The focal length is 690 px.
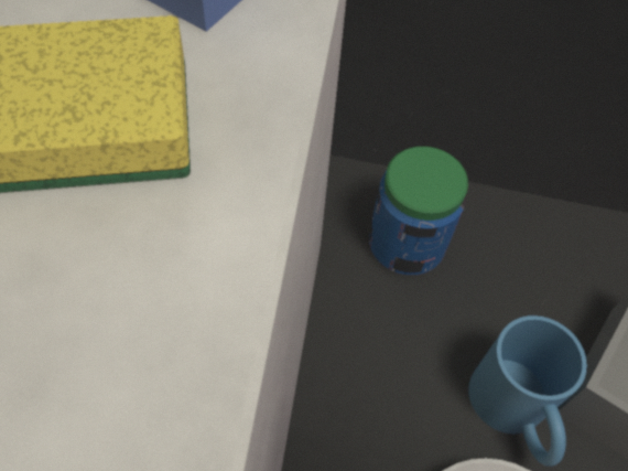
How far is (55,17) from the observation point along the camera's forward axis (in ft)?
1.068

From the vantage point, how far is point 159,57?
0.276m

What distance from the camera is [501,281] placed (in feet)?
2.110

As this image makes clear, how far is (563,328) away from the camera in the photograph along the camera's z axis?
52.4cm

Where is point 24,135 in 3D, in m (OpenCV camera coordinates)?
(-0.107, -0.037, 0.253)

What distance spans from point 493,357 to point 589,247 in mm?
212

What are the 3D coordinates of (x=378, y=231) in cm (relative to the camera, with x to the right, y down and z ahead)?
(5.7, -0.4, 61.2)

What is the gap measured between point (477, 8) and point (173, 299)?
68.69 inches

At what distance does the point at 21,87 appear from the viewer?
265 mm

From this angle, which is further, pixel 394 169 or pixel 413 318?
pixel 413 318

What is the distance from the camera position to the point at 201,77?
309 millimetres

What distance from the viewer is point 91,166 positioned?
0.867 feet

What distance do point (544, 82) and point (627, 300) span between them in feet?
3.982

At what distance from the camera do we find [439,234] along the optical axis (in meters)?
0.579

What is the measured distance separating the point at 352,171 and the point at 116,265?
46.5cm

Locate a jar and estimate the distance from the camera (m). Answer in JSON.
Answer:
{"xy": [418, 210], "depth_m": 0.553}

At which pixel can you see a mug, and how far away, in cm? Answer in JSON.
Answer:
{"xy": [537, 370], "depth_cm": 58.5}

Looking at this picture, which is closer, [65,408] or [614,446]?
[65,408]

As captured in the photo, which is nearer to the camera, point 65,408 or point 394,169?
point 65,408
